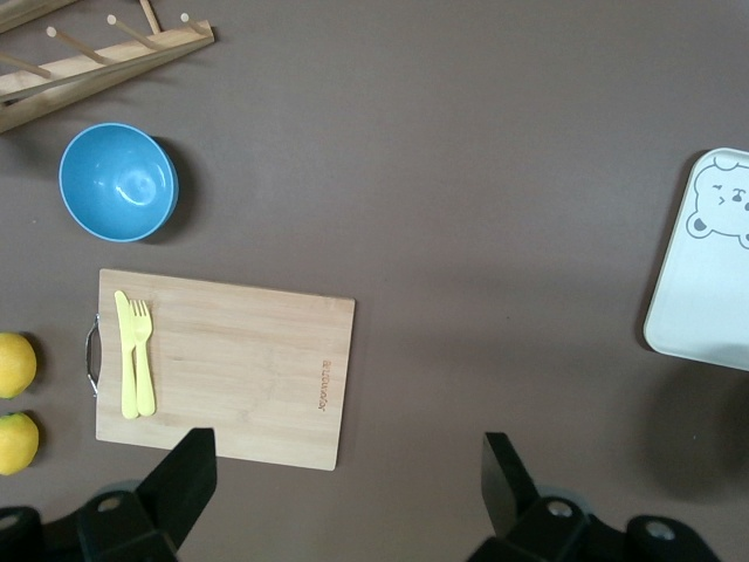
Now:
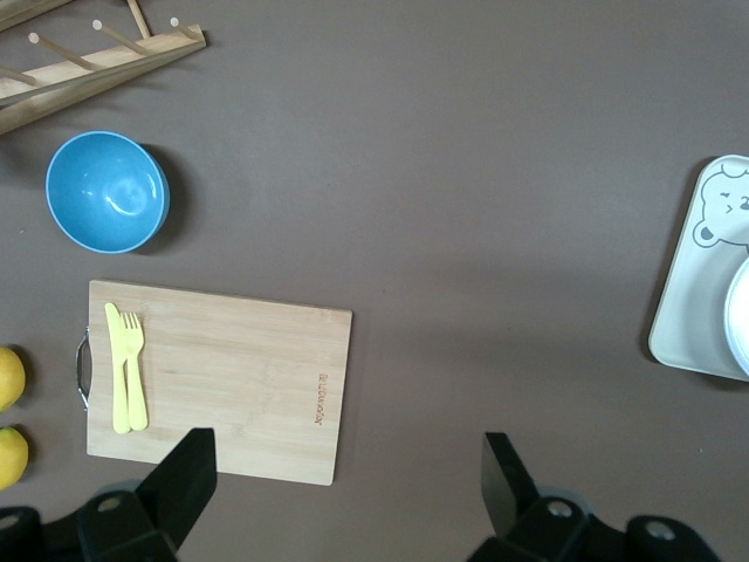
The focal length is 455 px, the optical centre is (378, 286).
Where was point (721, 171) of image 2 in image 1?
[713, 164]
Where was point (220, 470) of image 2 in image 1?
[225, 458]
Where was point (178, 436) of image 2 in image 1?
[185, 421]
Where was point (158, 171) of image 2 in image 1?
[168, 162]
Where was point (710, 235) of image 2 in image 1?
[703, 226]
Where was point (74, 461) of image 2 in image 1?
[83, 446]
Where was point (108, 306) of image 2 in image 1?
[117, 293]
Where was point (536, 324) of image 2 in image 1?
[534, 313]
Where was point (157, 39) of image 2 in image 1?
[167, 34]
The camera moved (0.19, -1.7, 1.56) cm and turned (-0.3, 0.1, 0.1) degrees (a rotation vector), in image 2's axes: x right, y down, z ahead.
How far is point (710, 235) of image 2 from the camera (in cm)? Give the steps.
Same point in image 1: (703, 226)
Lens distortion: small
With the camera's turn undone = (703, 226) rotated by (0.3, -0.1, -0.1) degrees = (702, 223)
Disparity in y = 223 − 235 = -12 px
Pixels from centre = 223 − 286 = -63 px
Depth = (focal length × move down − pixels from centre × move ahead) / disparity = (455 × (-1.7) − (-63) × 1.56) / (-12) = (-773.5 − (-98.28)) / (-12) = -675.22 / (-12) = 56.3 cm
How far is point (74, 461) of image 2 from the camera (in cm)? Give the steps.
Same point in image 1: (83, 446)
Lens distortion: small
With the camera's turn undone = (83, 446) rotated by (0.3, -0.1, -0.1) degrees = (83, 444)
Disparity in y = 444 − 461 = -17 px
Pixels from centre = 444 − 286 = 158 px
Depth = (focal length × move down − pixels from centre × move ahead) / disparity = (455 × (-1.7) − 158 × 1.56) / (-17) = (-773.5 − 246.48) / (-17) = -1019.98 / (-17) = 60.0 cm
